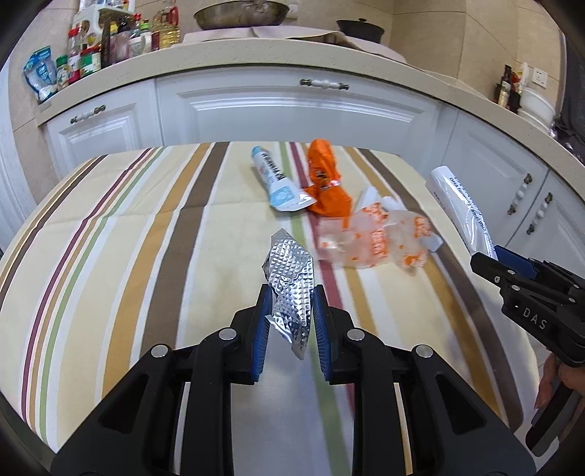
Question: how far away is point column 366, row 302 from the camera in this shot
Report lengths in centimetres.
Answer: approx. 17.2 cm

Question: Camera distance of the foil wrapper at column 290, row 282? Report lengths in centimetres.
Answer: approx. 12.1 cm

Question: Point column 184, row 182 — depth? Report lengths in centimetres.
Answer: approx. 28.5 cm

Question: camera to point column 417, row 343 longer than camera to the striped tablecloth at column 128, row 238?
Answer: no

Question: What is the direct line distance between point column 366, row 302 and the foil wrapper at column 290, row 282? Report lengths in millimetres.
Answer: approx. 84 mm

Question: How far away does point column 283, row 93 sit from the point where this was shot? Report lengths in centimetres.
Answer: approx. 44.2 cm

